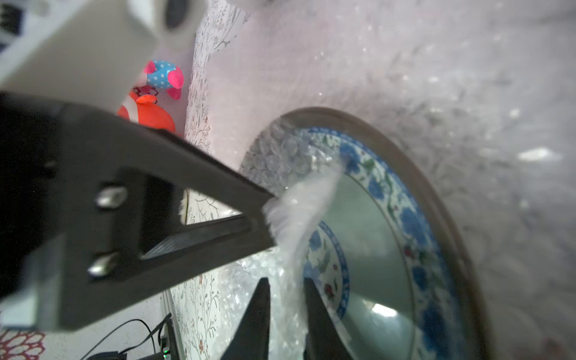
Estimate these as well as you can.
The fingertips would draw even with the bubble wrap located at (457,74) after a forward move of 1.5 cm.
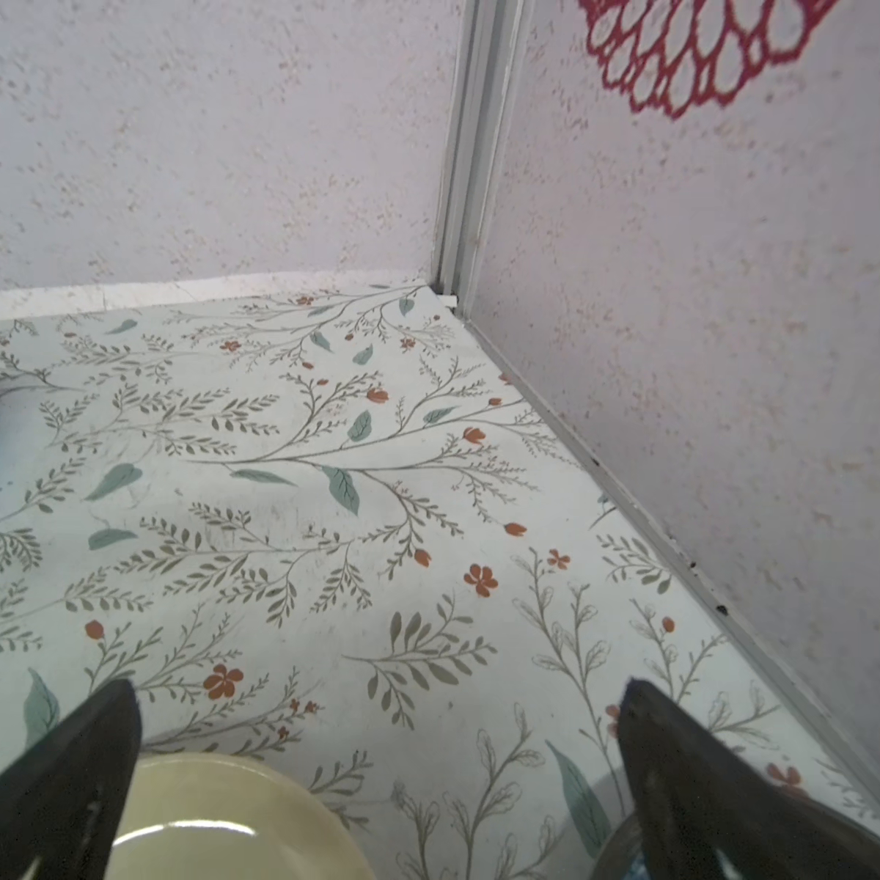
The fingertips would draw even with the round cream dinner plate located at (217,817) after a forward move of 3.5 cm.
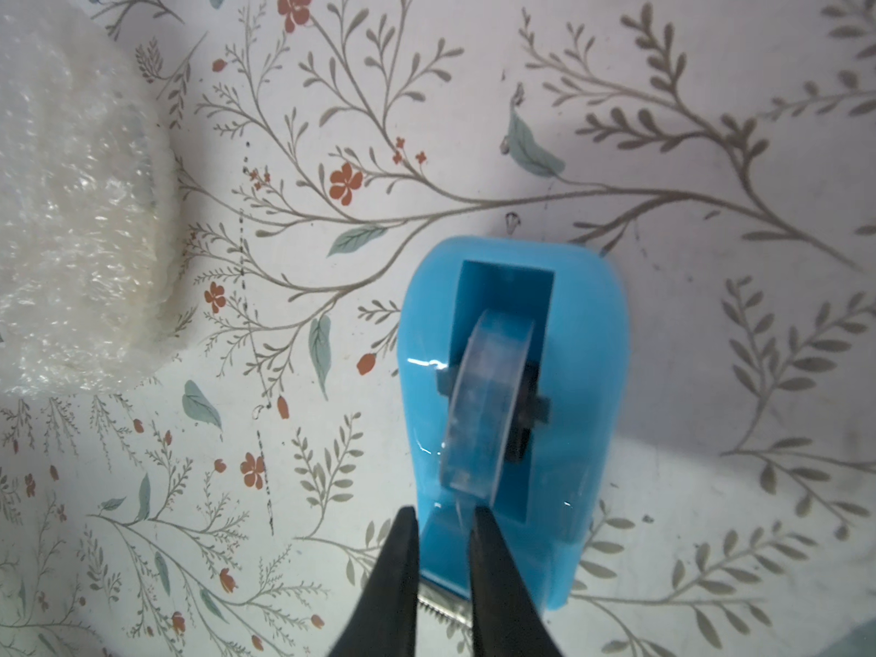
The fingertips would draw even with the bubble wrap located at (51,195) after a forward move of 9.6 cm.
